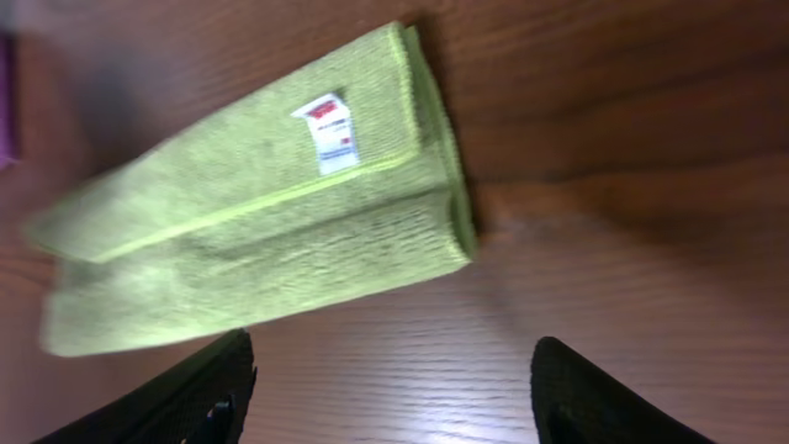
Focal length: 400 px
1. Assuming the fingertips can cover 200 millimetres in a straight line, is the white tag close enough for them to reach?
Yep.
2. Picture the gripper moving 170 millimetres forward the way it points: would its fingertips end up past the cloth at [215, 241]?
Yep.
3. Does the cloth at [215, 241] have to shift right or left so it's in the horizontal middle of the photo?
Right.
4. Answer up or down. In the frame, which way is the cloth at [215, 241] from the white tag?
Down.
